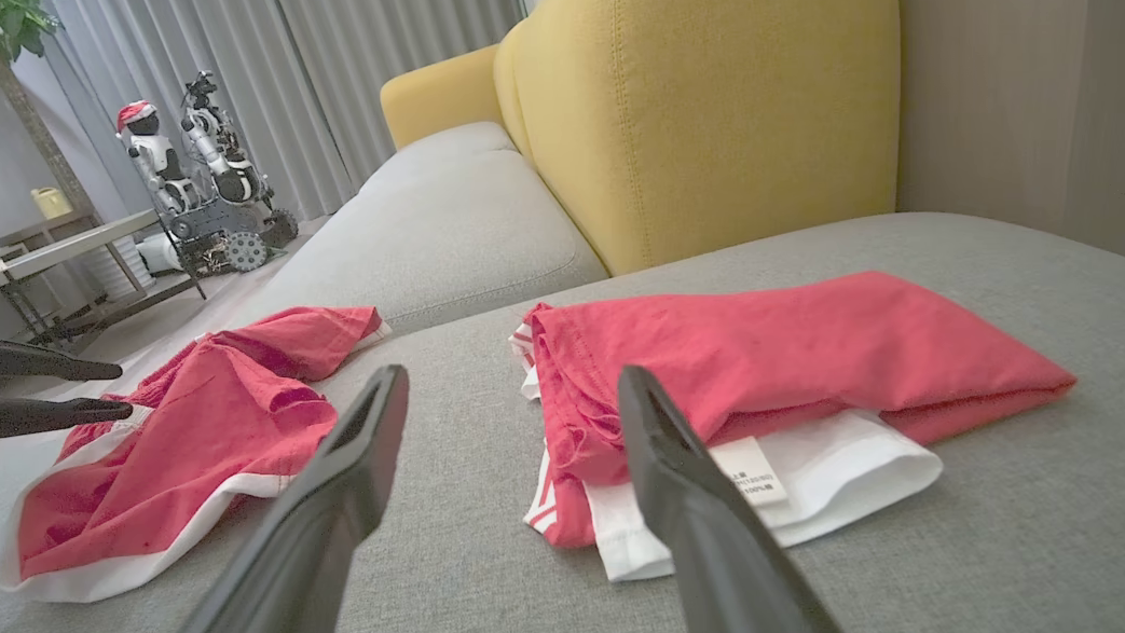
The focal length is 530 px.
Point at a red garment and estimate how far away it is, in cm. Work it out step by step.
Location: (776, 357)
Opposite edges: (544, 426), (1070, 374)
Size in pixels = √((1070 − 544)² + (426 − 374)²) = 529 px
Actual size ≈ 22.4 cm
Distance = focal length × actual size / size in pixels = 530 × 22.4 / 529 = 22.4 cm
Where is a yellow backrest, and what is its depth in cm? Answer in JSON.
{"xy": [699, 58], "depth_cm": 50.2}
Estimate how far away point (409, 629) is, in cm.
21.1
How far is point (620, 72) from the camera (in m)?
0.523
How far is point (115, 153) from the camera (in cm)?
348.3
